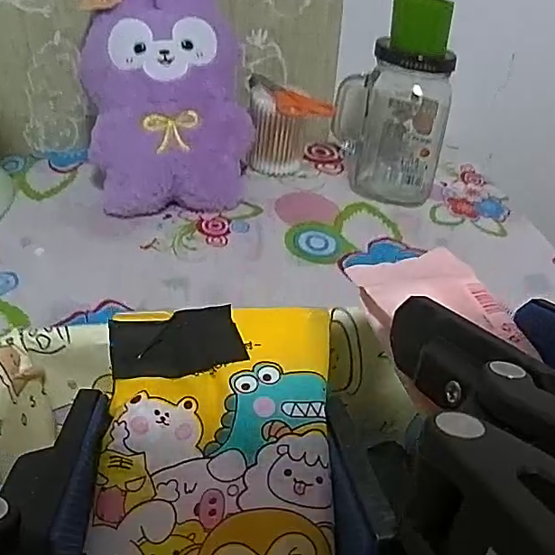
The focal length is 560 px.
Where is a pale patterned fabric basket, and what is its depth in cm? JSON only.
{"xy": [0, 416], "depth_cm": 17.9}
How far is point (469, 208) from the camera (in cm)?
48.5
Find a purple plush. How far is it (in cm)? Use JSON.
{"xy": [164, 109], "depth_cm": 42.7}
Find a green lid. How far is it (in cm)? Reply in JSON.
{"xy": [422, 24], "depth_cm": 39.6}
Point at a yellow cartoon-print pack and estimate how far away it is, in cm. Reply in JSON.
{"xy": [217, 488], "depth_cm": 9.5}
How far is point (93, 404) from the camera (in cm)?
10.4
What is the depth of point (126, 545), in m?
0.089
